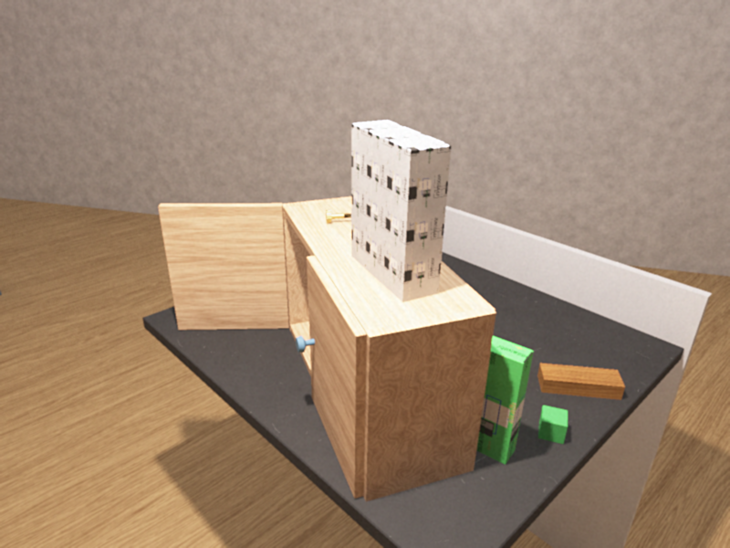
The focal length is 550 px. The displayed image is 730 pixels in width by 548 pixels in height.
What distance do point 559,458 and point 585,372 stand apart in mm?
214

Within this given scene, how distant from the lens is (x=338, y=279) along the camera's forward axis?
0.795 metres

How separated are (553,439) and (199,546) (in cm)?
117.1

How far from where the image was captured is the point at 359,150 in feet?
2.507

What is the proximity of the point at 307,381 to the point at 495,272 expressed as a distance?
649 millimetres

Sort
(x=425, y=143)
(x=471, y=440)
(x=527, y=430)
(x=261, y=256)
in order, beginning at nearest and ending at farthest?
(x=425, y=143), (x=471, y=440), (x=527, y=430), (x=261, y=256)

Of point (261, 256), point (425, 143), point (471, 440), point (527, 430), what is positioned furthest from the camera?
point (261, 256)

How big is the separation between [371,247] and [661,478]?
161.6 centimetres

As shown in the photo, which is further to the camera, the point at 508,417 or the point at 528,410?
the point at 528,410

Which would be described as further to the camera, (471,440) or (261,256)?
(261,256)

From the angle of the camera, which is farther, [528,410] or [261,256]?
[261,256]

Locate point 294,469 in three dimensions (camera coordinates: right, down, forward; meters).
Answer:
(-0.239, 0.661, 1.855)

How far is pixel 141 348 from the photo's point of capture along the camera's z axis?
2469mm

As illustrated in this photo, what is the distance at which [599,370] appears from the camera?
103.1 centimetres

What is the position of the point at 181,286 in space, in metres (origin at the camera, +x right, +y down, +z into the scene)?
(-0.380, 0.025, 1.135)

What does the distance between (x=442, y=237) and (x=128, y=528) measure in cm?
147.0

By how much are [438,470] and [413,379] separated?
0.189 metres

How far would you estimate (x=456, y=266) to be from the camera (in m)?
1.484

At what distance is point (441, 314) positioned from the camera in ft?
2.340

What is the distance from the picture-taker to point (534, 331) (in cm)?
120.0

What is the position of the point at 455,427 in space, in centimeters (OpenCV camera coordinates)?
(13.1, 22.1, 79.0)

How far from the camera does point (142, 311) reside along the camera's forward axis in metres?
2.748

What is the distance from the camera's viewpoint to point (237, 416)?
6.829 feet
